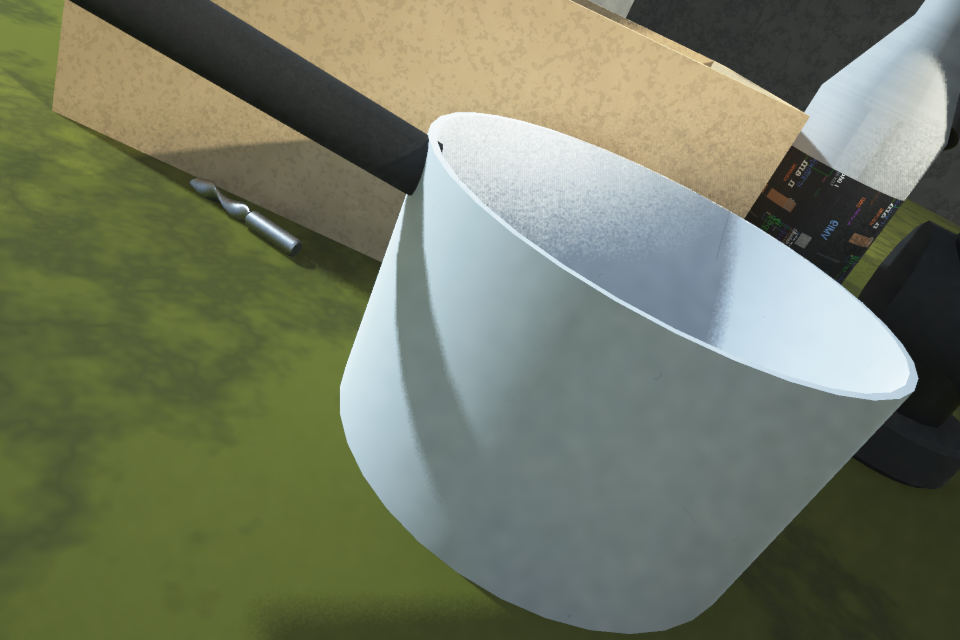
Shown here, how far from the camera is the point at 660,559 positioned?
220mm

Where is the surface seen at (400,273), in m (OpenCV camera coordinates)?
(-0.028, -0.016, 0.240)

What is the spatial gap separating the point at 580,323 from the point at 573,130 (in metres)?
0.198

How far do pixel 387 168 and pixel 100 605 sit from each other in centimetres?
15.4

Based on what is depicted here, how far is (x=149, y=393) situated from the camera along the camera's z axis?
247 mm

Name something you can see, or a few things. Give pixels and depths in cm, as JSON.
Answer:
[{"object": "pot", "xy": [555, 374], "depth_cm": 19.5}]

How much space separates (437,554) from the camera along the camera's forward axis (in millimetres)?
237

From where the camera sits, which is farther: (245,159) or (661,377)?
(245,159)

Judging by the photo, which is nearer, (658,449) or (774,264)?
(658,449)

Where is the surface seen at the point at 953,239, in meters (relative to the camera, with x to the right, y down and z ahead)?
(0.291, -0.049, 0.422)

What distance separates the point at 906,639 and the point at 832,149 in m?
0.251

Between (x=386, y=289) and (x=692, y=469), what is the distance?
0.398 feet

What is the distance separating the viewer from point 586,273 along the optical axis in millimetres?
382

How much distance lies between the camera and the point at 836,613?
30.1 centimetres

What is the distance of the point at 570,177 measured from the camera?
35.4cm

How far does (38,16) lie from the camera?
20.38 inches

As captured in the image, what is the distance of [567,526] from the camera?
0.703 feet

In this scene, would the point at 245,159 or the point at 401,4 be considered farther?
the point at 245,159
